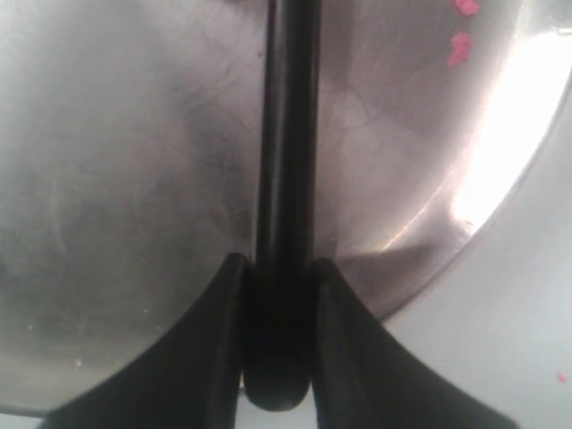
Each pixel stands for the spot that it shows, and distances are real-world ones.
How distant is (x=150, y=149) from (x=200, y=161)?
0.01 metres

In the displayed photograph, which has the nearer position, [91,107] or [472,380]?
[91,107]

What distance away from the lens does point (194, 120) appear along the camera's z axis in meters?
0.12

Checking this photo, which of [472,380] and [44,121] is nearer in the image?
[44,121]

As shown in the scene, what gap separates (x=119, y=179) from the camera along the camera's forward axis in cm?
11.9

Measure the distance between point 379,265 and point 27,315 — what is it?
0.10 m

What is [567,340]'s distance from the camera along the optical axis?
0.15 m

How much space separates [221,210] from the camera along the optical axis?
0.404 ft

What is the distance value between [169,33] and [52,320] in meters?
0.08

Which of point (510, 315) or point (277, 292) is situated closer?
point (277, 292)

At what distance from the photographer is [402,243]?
0.440ft

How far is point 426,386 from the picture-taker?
6.6cm

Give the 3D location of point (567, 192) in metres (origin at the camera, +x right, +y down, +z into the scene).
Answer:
(0.092, -0.001, 0.144)

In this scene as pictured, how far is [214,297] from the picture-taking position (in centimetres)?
9.6

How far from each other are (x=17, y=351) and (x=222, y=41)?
0.10 metres

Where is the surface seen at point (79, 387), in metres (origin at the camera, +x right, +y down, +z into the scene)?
(-0.058, 0.055, 0.126)

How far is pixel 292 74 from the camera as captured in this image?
11.2cm

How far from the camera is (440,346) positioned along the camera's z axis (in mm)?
146

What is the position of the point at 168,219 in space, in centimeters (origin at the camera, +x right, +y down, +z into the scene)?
(-3.2, 0.7, 12.2)

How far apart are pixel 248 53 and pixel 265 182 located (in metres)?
0.04

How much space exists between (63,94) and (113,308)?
0.194 feet
